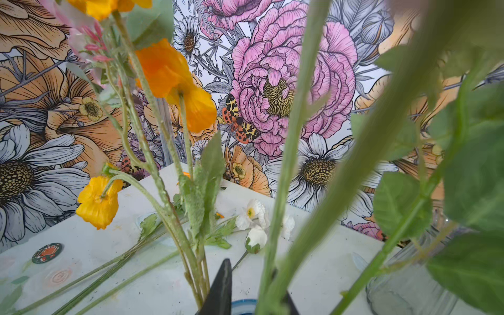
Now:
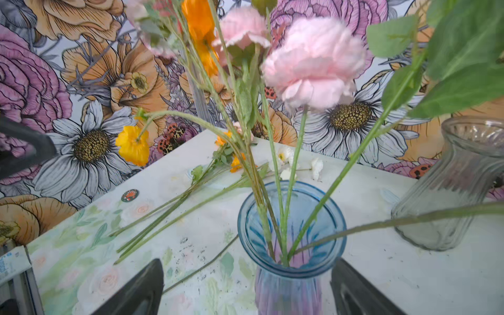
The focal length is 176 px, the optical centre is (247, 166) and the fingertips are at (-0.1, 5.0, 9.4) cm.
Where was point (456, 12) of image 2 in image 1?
[483, 145]
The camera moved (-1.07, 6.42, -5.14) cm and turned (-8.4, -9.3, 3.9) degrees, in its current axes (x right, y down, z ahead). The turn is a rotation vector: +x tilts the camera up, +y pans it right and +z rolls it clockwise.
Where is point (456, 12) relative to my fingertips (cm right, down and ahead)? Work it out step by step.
In image 1: (483, 145)
Lens distortion: small
With the camera's turn undone = (483, 145) rotated by (8.4, 9.3, -3.9) degrees = (597, 84)
Parallax in x = 597 - 456 = 141 px
Pixels from centre = 597 - 247 = 350 px
Depth = (focal length · move right - pixels from centre · move ahead) / parallax = (176 · (-1.07) - 350 · (-5.14)) / 141 = (-188.32 - (-1799)) / 141 = 1610.68 / 141 = 11.4 cm
Right of the camera ≈ 13.4 cm
Down from the camera ≈ -9.3 cm
Offset = (right, down, depth) - fingertips = (13.4, -9.3, 11.4) - (-0.1, 5.0, 9.4) = (13.5, -14.3, 2.0) cm
If I closed now, would that point be between the fingertips? no
